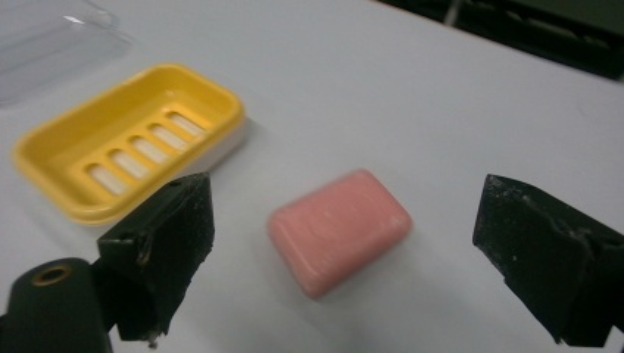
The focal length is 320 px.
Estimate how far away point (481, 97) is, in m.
0.320
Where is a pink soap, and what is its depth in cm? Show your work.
Position in the image: (339, 228)
Opposite edges: (314, 189), (364, 266)
Size in the image = √((364 - 314)² + (266 - 189)²) = 92 px
True size ≈ 5.5 cm
Distance = focal length × true size / size in the image = 320 × 5.5 / 92 = 19.1 cm
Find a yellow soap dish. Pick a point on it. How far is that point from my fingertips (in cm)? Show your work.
Where the fingertips would meet: at (336, 194), depth ≈ 11.2 cm
Yellow soap dish: at (66, 158), depth ≈ 21.6 cm
Ahead = object depth - fingertip depth = 21.6 - 11.2 = 10.4 cm
Right of the fingertips ≈ -17.5 cm
Down from the fingertips ≈ -1.9 cm
Total distance = √(ahead² + right² + down²) = √(10.4² + (-17.5)² + (-1.9)²) = 20.4 cm
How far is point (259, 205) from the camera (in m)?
0.224
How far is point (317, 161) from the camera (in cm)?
25.2
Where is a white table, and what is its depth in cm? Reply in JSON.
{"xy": [442, 88], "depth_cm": 32.4}
